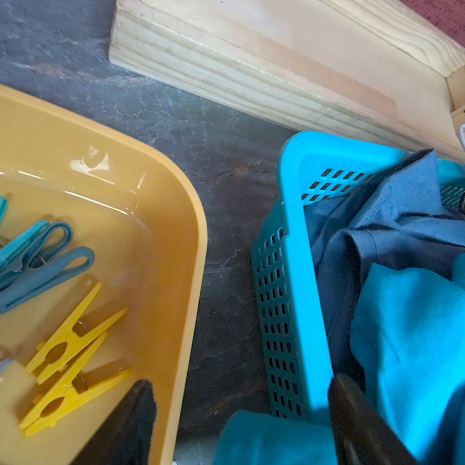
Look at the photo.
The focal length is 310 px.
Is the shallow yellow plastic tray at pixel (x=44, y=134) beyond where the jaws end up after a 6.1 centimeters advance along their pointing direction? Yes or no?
yes
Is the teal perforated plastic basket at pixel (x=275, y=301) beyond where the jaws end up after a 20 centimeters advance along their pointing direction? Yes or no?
no
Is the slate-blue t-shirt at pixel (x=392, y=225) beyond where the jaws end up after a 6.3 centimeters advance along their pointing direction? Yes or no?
yes
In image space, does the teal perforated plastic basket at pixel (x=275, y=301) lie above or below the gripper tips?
In the camera image, the teal perforated plastic basket at pixel (x=275, y=301) is above the gripper tips.
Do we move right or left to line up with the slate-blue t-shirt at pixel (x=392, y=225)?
It's right for the slate-blue t-shirt at pixel (x=392, y=225).
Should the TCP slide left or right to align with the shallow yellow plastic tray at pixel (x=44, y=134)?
Left for the shallow yellow plastic tray at pixel (x=44, y=134).
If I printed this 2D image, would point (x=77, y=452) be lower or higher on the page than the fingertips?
In the 2D image, point (x=77, y=452) appears lower than the fingertips.
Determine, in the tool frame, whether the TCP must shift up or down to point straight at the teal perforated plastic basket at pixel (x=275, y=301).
To aim directly at the teal perforated plastic basket at pixel (x=275, y=301), the end effector must shift, in its own frame, down.
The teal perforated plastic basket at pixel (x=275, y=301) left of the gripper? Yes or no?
no
